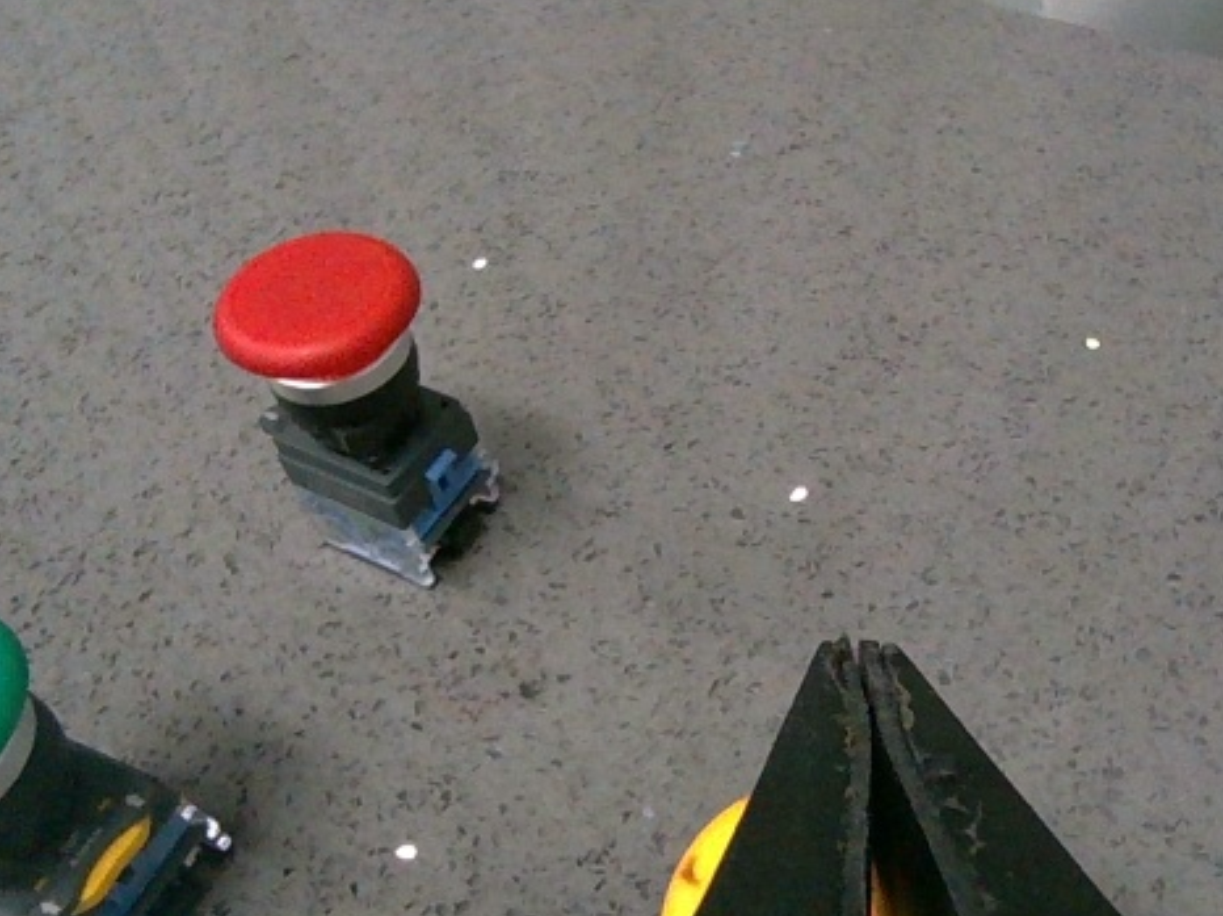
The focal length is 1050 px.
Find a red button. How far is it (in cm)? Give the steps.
Location: (318, 308)
Edge pixels: (219, 305), (415, 305)
Span in pixels = 415 - 219 = 196 px
True span ≈ 3.6 cm
Distance = focal length · true span / span in pixels = 1050 · 3.6 / 196 = 19.3 cm
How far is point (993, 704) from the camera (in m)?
0.229
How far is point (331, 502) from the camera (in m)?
0.230
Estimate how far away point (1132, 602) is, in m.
0.245
